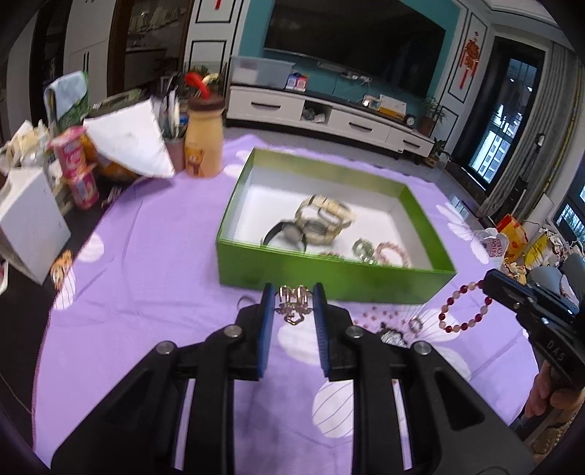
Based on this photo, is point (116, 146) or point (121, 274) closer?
point (121, 274)

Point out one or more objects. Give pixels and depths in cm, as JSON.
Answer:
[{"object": "purple flowered cloth", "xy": [154, 256], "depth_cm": 23.5}]

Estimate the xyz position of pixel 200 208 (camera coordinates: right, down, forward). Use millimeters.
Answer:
(-136, -35, 313)

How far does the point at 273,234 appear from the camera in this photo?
286mm

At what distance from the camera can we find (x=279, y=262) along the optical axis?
0.659 ft

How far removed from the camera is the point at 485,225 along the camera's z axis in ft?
5.083

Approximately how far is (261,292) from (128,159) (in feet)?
0.918

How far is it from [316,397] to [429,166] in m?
2.783

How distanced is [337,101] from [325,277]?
1.886 metres

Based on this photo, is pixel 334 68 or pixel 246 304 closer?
pixel 246 304

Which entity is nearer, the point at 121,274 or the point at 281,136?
the point at 121,274

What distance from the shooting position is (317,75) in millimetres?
1680

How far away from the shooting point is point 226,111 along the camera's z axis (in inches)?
62.77

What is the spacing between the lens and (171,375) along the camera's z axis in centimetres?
5.6

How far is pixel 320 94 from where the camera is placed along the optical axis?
169.7 cm

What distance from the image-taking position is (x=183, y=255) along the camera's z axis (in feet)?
0.813

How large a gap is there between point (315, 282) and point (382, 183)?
0.786ft

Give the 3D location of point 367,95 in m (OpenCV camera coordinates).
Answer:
(0.730, -1.330, 1.816)
